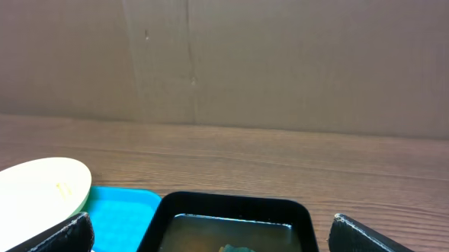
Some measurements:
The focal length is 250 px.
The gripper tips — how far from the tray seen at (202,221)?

Approx. 0.260 m.

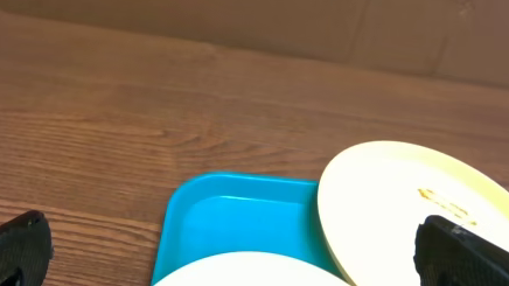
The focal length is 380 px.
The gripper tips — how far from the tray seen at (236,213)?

Approx. 0.228 m.

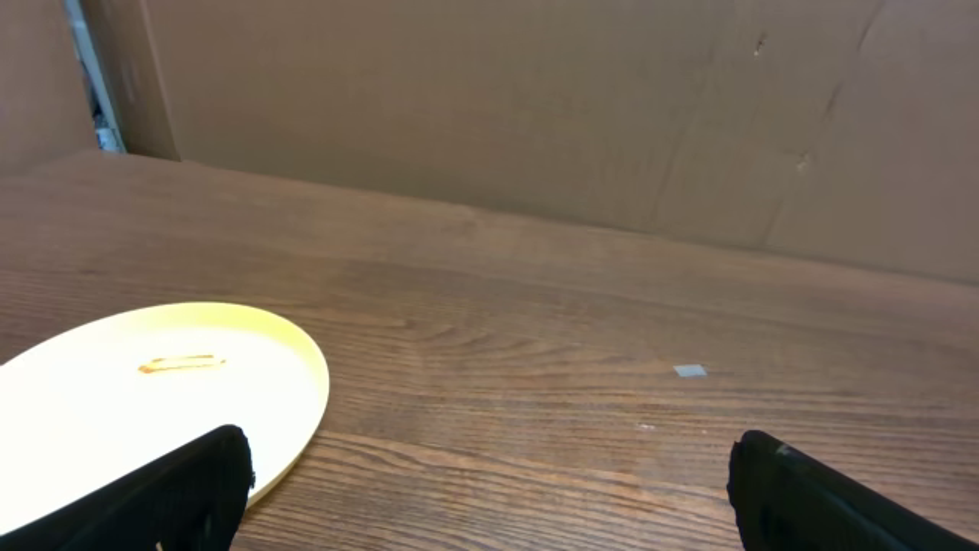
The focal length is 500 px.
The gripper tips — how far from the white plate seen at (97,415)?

Approx. 0.299 m.

